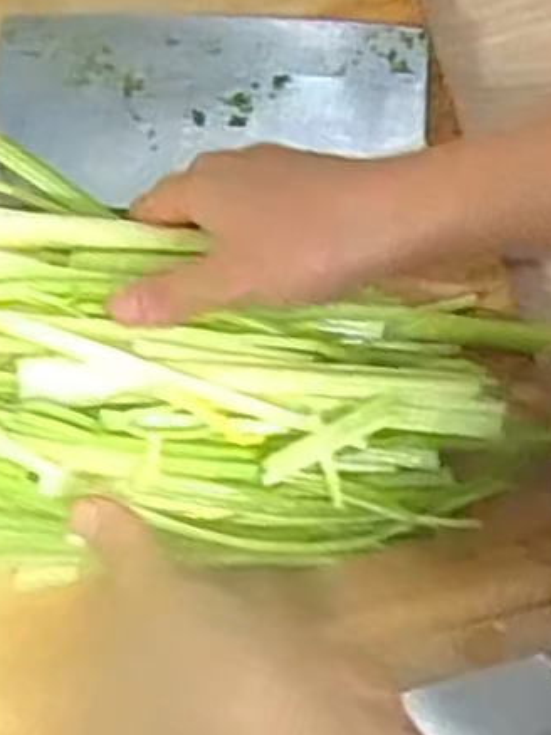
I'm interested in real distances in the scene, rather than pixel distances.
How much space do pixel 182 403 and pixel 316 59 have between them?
0.166 metres

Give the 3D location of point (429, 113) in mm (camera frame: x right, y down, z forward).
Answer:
(66, -109, 459)

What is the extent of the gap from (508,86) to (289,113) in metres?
0.107

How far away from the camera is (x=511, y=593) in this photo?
43.8 centimetres

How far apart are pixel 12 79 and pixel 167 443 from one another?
0.185 m

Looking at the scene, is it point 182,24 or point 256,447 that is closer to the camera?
point 256,447

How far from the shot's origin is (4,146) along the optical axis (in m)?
0.448

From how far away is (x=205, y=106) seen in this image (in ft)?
1.514

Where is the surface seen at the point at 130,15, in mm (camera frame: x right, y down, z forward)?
(-65, -156, 472)

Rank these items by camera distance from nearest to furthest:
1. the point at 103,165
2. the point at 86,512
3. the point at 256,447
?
the point at 86,512 → the point at 256,447 → the point at 103,165

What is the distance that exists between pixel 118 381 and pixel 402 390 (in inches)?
4.09

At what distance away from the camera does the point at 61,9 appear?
0.474 m

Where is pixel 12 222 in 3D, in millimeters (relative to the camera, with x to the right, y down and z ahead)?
(-100, -56, 416)

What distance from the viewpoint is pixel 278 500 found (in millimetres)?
407

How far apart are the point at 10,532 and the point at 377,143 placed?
211 mm

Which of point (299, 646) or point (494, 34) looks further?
point (494, 34)

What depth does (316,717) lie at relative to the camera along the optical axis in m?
0.307

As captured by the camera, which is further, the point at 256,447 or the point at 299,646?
the point at 256,447

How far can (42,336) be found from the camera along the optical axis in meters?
0.403

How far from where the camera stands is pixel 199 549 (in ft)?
1.346

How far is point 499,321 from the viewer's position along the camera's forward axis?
44.8 centimetres

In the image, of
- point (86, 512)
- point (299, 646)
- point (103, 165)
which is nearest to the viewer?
point (299, 646)
